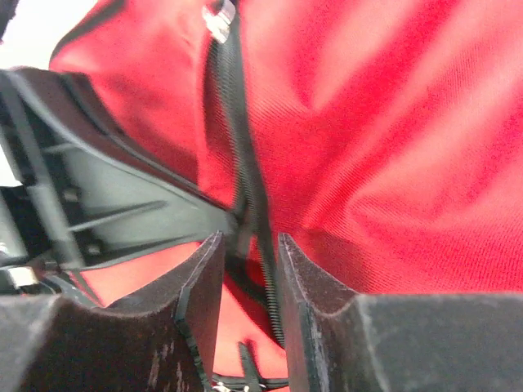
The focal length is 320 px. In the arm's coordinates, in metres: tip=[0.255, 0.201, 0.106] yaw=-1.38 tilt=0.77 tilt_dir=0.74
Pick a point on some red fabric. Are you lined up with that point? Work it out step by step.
Red fabric: at (386, 104)
Going straight down, the gripper lands at: (283, 218)
Offset right in the image ≈ 0.049 m
Offset up in the image ≈ 0.061 m
Image right, in the arm's axes = (cos(yaw), sin(yaw)) = (cos(-1.38), sin(-1.38)) = (0.190, -0.982)
Image up, in the arm's axes = (-sin(yaw), cos(yaw)) = (0.982, 0.190)
Move = offset right × image right + offset up × image up = 0.049 × (0.190, -0.982) + 0.061 × (0.982, 0.190) = (0.069, -0.037) m
New position = tip + move = (0.255, 0.201) + (0.069, -0.037) = (0.324, 0.164) m
Distance to move = √(0.069² + (-0.037)²) = 0.078 m
Lined up (within 0.02 m)? 0.078 ≥ 0.02, so no
